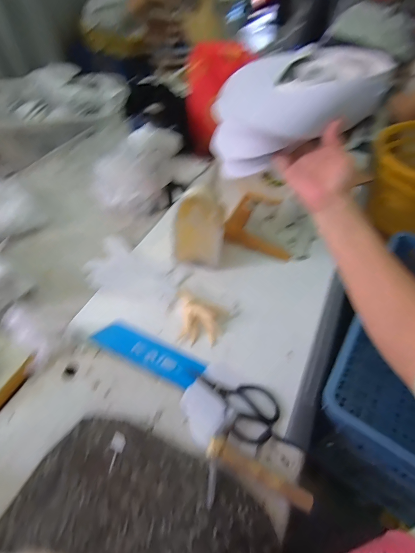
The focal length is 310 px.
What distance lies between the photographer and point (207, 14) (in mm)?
1202

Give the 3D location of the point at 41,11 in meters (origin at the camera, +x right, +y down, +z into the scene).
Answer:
(-1.019, -1.626, 1.873)

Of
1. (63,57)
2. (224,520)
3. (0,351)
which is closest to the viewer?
(224,520)

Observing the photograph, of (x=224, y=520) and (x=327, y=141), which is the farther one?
(x=224, y=520)

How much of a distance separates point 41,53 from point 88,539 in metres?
2.465

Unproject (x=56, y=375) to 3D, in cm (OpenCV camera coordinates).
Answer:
(-28.9, 18.8, 58.3)

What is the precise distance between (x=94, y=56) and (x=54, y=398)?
2.351 meters

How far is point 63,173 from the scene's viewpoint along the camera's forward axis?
971mm

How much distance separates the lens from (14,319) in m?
0.609

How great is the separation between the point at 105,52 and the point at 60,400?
92.34 inches

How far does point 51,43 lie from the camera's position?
6.458 feet

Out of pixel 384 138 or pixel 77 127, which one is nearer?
pixel 384 138

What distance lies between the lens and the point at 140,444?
0.506m

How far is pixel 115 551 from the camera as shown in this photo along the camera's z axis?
16.50 inches

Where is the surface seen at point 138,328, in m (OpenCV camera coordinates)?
(-0.148, 0.112, 0.651)

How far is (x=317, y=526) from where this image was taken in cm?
74.6

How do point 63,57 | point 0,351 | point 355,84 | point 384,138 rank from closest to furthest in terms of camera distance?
point 355,84
point 0,351
point 384,138
point 63,57

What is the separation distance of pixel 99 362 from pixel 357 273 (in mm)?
492

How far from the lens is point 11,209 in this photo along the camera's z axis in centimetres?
79.2

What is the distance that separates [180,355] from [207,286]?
0.171 meters

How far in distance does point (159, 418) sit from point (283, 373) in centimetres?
24.9

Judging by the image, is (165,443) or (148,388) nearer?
(165,443)

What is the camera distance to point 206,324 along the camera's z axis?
25.00 inches
